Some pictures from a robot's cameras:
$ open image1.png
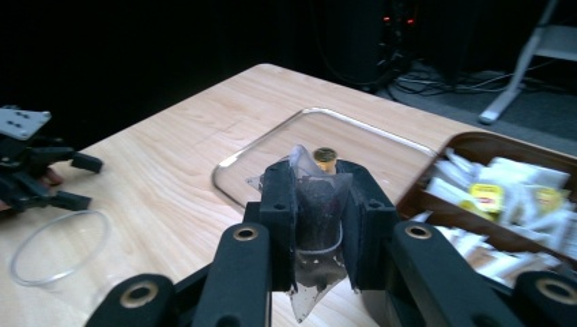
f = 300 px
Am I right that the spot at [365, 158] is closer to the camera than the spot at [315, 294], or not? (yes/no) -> No
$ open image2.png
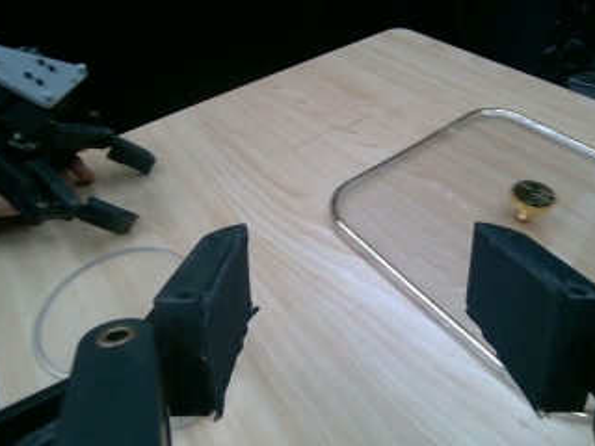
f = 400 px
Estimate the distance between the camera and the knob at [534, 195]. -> About 29.9 cm from the camera.
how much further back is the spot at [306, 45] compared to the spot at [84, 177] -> The spot at [306, 45] sits 102.2 cm further back.
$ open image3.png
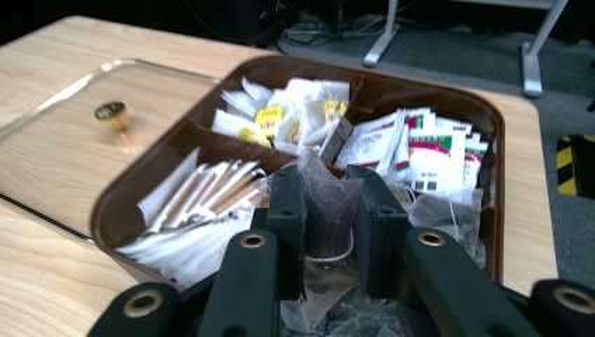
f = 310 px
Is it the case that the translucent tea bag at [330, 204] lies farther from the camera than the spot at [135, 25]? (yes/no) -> No
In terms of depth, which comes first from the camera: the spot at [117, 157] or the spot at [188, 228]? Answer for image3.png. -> The spot at [188, 228], it seems.
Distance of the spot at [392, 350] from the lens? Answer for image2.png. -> It's about 25.5 cm away.
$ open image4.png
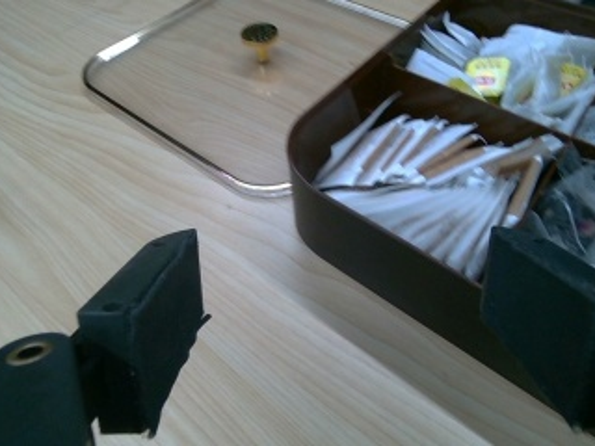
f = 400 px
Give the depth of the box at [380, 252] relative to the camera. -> The camera is 19.6 cm from the box at [380, 252].
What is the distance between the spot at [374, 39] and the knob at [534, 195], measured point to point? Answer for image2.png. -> Best guess: 38.3 cm.
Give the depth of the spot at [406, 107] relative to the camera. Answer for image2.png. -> I'd estimate 45.1 cm.
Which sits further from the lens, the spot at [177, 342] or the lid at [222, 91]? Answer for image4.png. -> Probably the lid at [222, 91].
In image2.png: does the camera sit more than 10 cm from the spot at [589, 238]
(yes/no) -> Yes
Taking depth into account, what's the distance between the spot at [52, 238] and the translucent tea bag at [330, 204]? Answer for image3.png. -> Just about 28.7 cm.
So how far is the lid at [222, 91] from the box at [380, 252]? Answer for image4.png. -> It comes to 22.1 cm.
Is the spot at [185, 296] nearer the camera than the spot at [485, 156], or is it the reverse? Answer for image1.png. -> the spot at [185, 296]
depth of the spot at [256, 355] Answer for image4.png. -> Its depth is about 21.5 cm.
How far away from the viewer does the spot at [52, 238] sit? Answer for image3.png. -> The depth is 26.3 cm.
